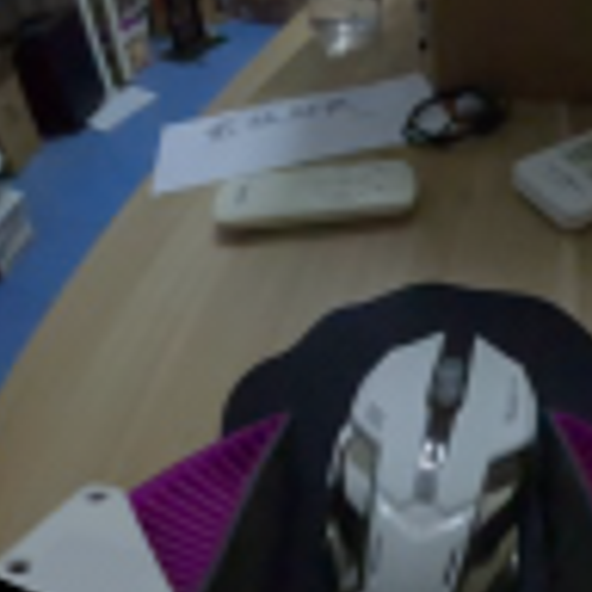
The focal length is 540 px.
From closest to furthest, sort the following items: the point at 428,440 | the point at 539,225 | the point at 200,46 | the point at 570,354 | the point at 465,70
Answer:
the point at 428,440
the point at 570,354
the point at 539,225
the point at 465,70
the point at 200,46

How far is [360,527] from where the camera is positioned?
0.516 ft

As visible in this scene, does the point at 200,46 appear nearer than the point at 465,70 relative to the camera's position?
No

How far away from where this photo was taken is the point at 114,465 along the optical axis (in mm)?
232

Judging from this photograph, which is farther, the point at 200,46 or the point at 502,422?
the point at 200,46

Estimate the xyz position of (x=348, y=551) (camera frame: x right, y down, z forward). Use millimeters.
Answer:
(13, 83, 159)

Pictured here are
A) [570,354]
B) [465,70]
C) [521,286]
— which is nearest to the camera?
[570,354]

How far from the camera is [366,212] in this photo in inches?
11.78

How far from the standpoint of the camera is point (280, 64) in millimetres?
473

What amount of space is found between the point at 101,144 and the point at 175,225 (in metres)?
1.71

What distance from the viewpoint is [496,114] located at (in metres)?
0.34

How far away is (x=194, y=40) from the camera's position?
2.21 m

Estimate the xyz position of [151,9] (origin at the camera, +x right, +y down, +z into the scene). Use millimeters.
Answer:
(-812, -1411, 2425)

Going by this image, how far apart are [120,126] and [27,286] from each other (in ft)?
2.66

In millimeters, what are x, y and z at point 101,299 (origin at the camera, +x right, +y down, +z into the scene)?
(-116, 5, 306)

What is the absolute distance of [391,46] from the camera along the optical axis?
0.46m

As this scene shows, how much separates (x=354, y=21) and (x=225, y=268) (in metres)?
0.29

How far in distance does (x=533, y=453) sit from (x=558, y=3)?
0.968 feet

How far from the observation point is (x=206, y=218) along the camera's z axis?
0.34 m

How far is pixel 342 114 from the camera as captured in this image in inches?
15.39

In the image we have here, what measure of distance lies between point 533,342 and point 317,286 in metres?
0.11

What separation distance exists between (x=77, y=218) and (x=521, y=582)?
1.62 metres

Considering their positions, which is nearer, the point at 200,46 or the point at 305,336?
the point at 305,336
